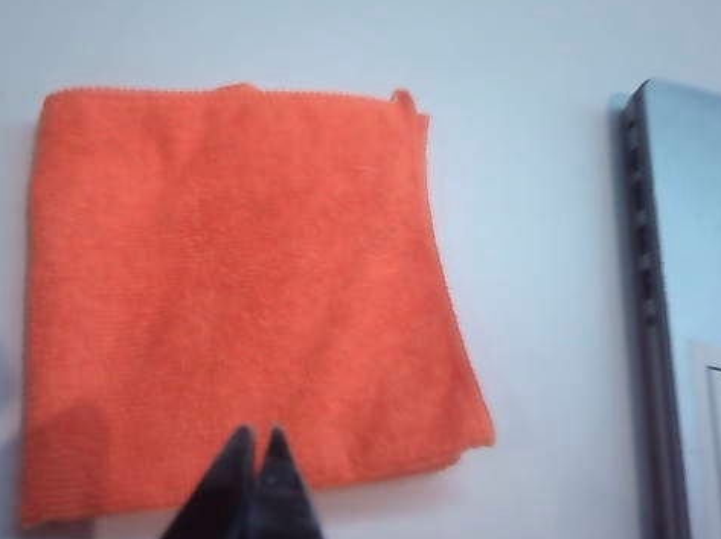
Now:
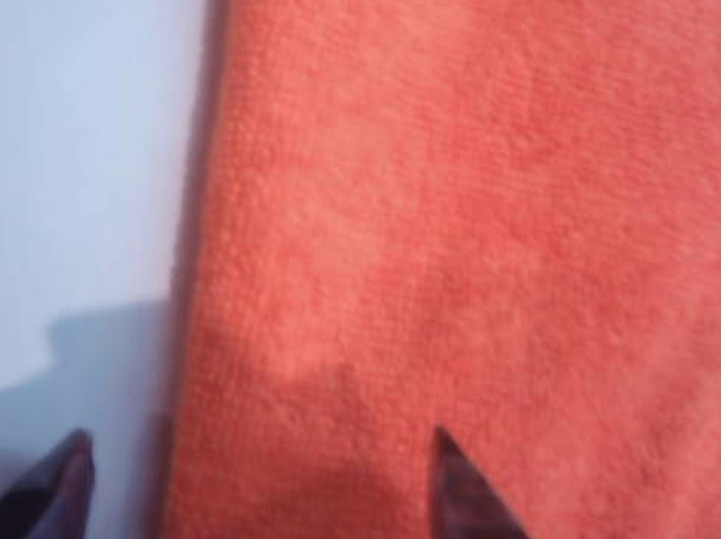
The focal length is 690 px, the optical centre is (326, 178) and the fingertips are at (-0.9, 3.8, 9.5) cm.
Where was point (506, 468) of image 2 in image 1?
[203, 403]
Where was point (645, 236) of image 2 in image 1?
[275, 265]
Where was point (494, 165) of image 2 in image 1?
[184, 253]
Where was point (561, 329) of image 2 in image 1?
[230, 325]
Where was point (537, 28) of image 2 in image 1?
[197, 180]
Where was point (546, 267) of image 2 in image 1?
[218, 296]
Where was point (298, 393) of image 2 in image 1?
[80, 392]
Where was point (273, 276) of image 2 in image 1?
[59, 337]
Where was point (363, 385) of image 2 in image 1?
[118, 381]
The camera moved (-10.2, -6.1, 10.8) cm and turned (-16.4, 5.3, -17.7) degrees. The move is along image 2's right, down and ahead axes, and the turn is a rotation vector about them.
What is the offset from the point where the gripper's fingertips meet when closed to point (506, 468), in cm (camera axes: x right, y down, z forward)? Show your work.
Same point in image 1: (203, 403)
Lens distortion: small
With the camera's turn undone = (203, 403) rotated by (16.4, -5.3, 17.7) degrees = (111, 148)
Disparity in x = 111 − 506 = -395 px
Pixels from centre = 111 − 326 = -215 px
Depth = (focal length × move right − pixels from centre × move ahead) ÷ disparity = (690 × (-10.2) − (-215) × 10.8) ÷ (-395) = (-7038 − (-2322)) ÷ (-395) = -4716 ÷ (-395) = 11.9 cm
Right of the camera = (x − centre x) × depth ÷ focal length = (506 − 326) × 11.9 ÷ 690 = 3.1 cm
Down from the camera = (y − centre y) × depth ÷ focal length = (468 − 178) × 11.9 ÷ 690 = 5.0 cm
Offset = (right, down, depth) − fingertips = (3.1, 5.0, 11.9) − (-0.9, 3.8, 9.5) = (4.0, 1.2, 2.4) cm
Would the fingertips close on that exact spot? no
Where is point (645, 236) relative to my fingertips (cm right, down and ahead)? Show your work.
Same point in image 1: (275, 265)
Lens distortion: small
With the camera's turn undone = (275, 265) rotated by (16.4, -5.3, 17.7) degrees = (216, 39)
Disparity in x = 216 − 645 = -429 px
Pixels from centre = 216 − 326 = -110 px
Depth = (focal length × move right − pixels from centre × move ahead) ÷ disparity = (690 × (-10.2) − (-110) × 10.8) ÷ (-429) = (-7038 − (-1188)) ÷ (-429) = -5850 ÷ (-429) = 13.6 cm
Right of the camera = (x − centre x) × depth ÷ focal length = (645 − 326) × 13.6 ÷ 690 = 6.3 cm
Down from the camera = (y − centre y) × depth ÷ focal length = (236 − 178) × 13.6 ÷ 690 = 1.1 cm
Offset = (right, down, depth) − fingertips = (6.3, 1.1, 13.6) − (-0.9, 3.8, 9.5) = (7.2, -2.7, 4.1) cm
Would the fingertips close on that exact spot? no
